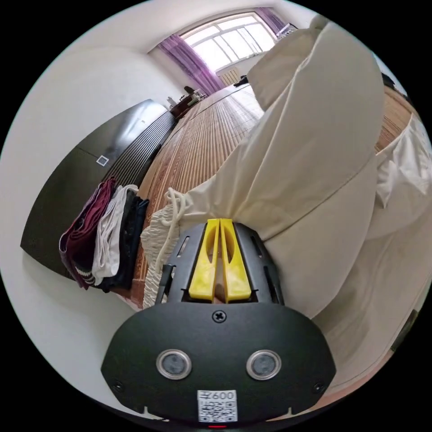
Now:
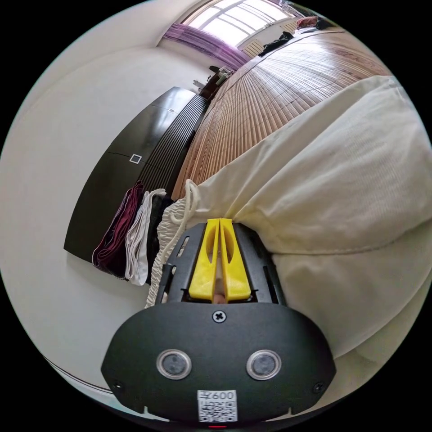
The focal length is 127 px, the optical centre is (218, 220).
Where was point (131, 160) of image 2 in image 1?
[98, 161]
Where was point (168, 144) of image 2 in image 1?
[134, 153]
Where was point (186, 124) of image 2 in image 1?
[154, 137]
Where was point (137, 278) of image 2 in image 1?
[108, 267]
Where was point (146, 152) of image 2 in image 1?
[113, 156]
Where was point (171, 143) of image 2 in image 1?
[137, 153]
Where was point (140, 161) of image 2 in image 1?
[106, 163]
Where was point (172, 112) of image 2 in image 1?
[143, 123]
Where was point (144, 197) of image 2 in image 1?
[117, 191]
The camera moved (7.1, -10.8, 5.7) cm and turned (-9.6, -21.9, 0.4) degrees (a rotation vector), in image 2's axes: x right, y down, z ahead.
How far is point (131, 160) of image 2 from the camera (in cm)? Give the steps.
Same point in image 1: (98, 161)
Lens distortion: too large to triangulate
Estimated depth ~ 93.4 cm
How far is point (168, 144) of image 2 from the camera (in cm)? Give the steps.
Same point in image 1: (134, 153)
Lens distortion: too large to triangulate
Estimated depth ~ 114.9 cm
